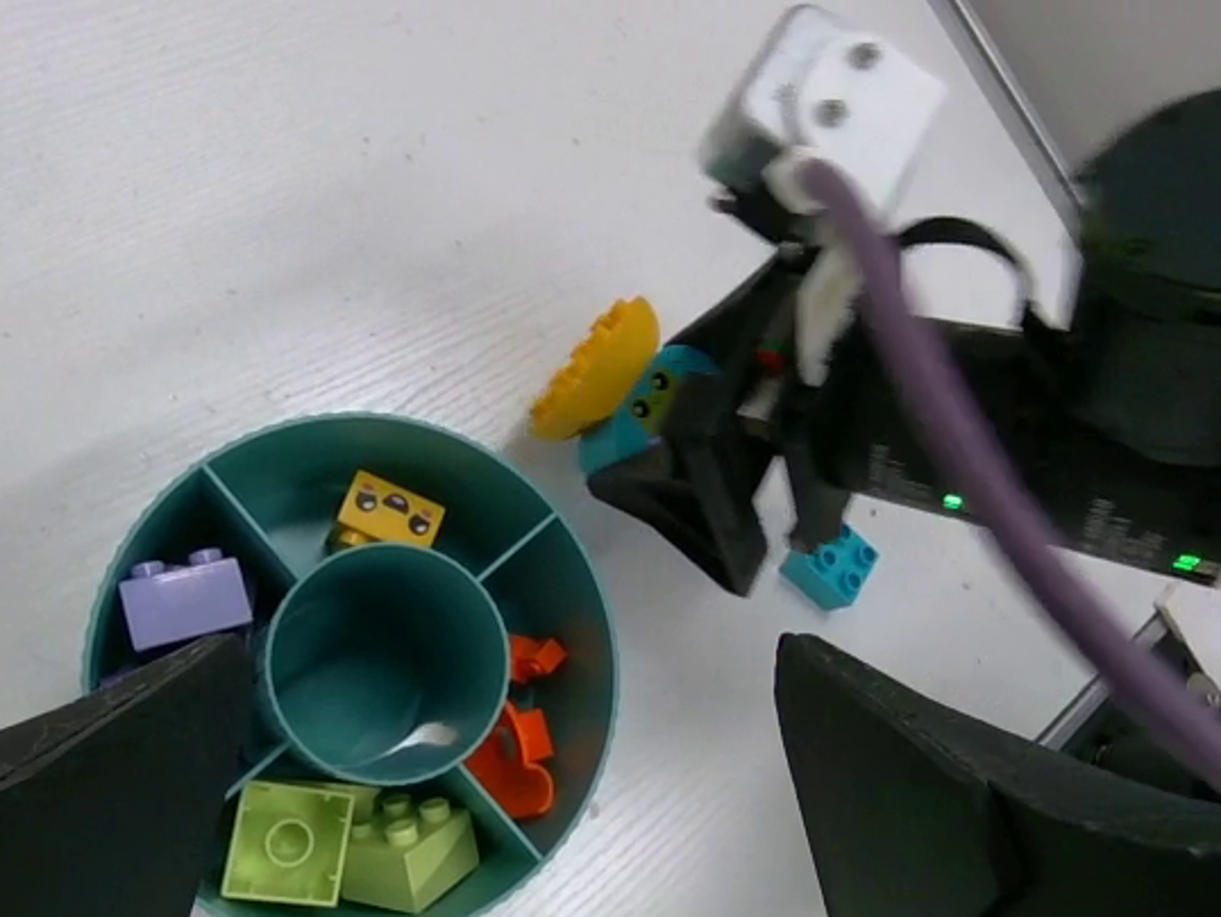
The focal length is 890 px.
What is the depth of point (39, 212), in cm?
32.9
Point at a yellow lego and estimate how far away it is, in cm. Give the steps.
Pixel: (380, 511)
Edges: (340, 505), (430, 544)
Span in the image = √((430 − 340)² + (544 − 505)²) = 98 px
True span ≈ 3.2 cm
Distance from the camera = focal length × true span ÷ span in the image = 890 × 3.2 ÷ 98 = 29.1 cm
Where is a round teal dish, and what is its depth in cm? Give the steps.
Pixel: (455, 591)
Edges: (240, 441), (487, 906)
Span in the image = √((487 − 240)² + (906 − 441)²) = 527 px
True span ≈ 14.8 cm
Distance from the camera = focal length × true span ÷ span in the image = 890 × 14.8 ÷ 527 = 25.0 cm
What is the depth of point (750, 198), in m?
0.218
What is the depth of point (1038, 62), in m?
0.577
